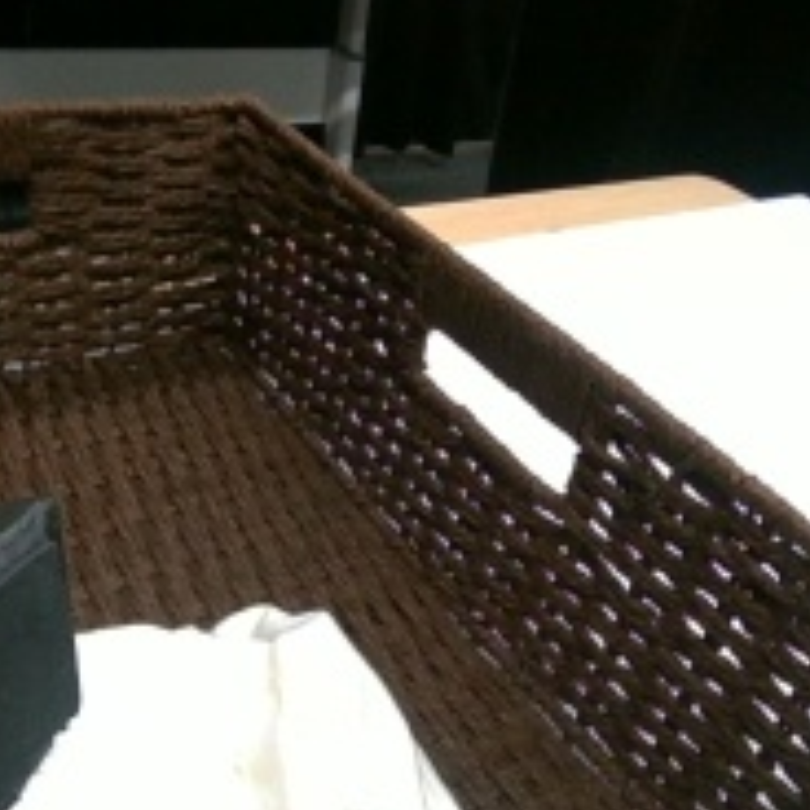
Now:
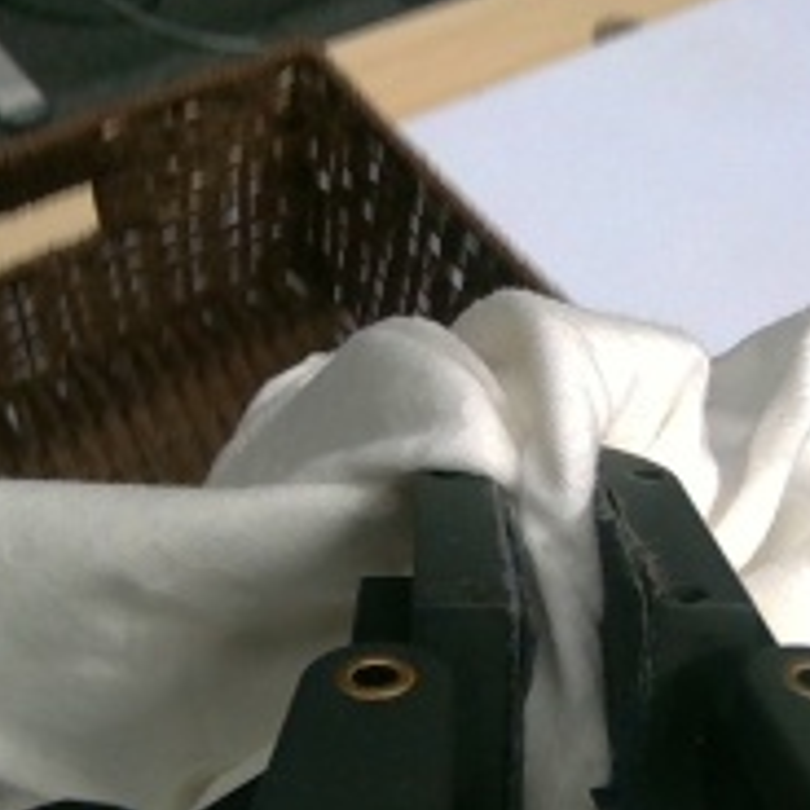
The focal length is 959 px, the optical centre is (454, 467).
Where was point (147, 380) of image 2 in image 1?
[56, 399]
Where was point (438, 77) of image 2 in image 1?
hidden
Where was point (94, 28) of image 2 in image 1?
hidden
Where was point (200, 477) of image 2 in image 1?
[88, 476]
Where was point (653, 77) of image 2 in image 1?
[593, 258]
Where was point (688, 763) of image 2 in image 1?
on the gripper
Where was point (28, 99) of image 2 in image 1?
hidden
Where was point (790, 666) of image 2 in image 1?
on the gripper
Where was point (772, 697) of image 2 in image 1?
on the gripper
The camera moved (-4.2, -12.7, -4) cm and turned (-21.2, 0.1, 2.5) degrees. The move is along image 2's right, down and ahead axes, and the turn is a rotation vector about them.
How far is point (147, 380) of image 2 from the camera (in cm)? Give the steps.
Match in image 1: (56, 399)
Lens distortion: small
With the camera's turn undone = (56, 399) rotated by (21.2, -0.1, -2.5) degrees = (3, 35)
Shift in y = 35 - 380 = -345 px
Pixels from centre = 35 - 467 = -432 px
Depth = (focal length × move down - pixels from centre × move ahead) / shift = (959 × (-12.7) - (-432) × (-4)) / (-345) = (-12179.3 - 1728) / (-345) = -13907.3 / (-345) = 40.3 cm
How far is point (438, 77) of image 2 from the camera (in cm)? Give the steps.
Match in image 1: hidden, so can't triangulate
Depth by eye ≈ 58.3 cm
